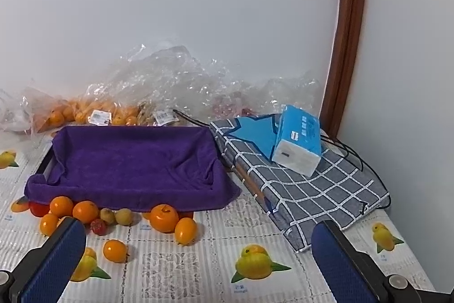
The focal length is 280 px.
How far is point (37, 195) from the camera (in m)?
0.41
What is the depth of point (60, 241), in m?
0.09
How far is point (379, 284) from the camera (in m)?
0.06
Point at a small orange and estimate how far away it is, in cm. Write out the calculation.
Location: (164, 217)
Endpoints: (150, 212), (176, 223)
Apparent size = √((176 - 150)² + (223 - 212)²) = 28 px
Actual size ≈ 4.2 cm
Depth = focal length × actual size / apparent size = 280 × 4.2 / 28 = 42.0 cm
